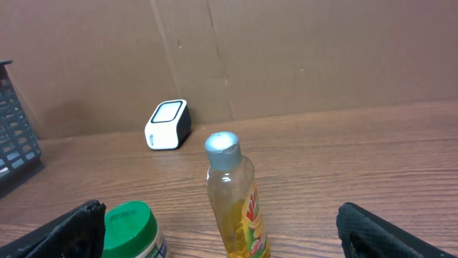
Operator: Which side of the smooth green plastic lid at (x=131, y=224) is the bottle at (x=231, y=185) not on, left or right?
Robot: left
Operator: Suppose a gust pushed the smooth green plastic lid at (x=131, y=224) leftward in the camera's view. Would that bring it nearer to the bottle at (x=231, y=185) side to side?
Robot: no
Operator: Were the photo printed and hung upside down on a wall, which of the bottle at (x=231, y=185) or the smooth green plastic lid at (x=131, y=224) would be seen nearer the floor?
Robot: the bottle
